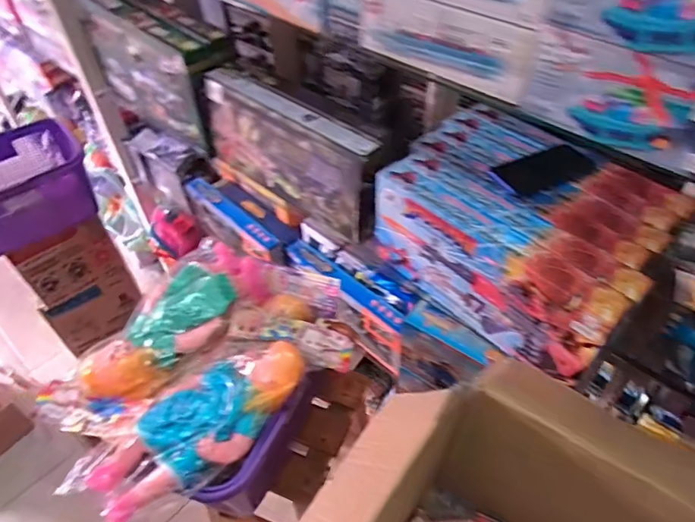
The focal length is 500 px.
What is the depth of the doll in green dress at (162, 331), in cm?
80.8
